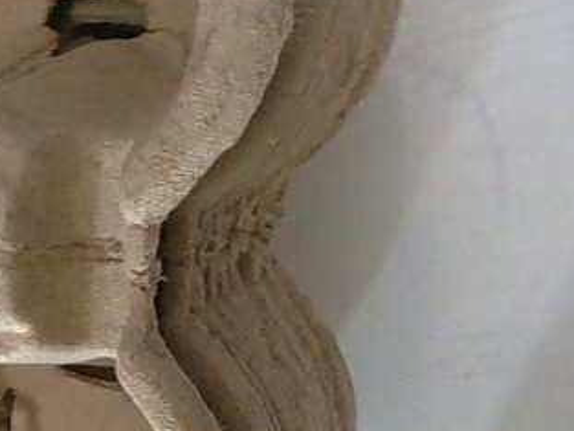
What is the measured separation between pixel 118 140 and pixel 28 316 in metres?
0.025

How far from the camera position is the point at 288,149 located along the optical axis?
0.337 feet

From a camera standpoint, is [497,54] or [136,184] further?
[497,54]

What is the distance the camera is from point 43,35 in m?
0.113

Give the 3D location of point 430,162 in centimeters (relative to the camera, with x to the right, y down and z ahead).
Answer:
(3.4, -1.2, 17.9)

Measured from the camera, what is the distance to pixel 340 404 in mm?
131

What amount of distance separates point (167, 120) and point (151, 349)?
2.8cm

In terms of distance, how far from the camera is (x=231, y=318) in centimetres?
10.7

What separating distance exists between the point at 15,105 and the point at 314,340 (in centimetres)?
6.4

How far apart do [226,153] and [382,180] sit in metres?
0.097

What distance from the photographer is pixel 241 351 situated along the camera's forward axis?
0.104 m

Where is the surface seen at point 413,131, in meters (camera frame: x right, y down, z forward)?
(0.030, -0.020, 0.178)

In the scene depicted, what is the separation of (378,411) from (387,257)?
41mm

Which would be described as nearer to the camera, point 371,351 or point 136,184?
point 136,184

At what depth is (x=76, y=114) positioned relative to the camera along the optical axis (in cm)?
9.1

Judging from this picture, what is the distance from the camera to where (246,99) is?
0.254ft

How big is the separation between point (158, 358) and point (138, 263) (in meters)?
0.012

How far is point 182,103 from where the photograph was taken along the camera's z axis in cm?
7.9

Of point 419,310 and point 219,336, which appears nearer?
point 219,336

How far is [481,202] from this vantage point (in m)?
0.179

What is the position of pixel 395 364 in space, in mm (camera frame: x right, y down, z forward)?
(27, 38, 186)
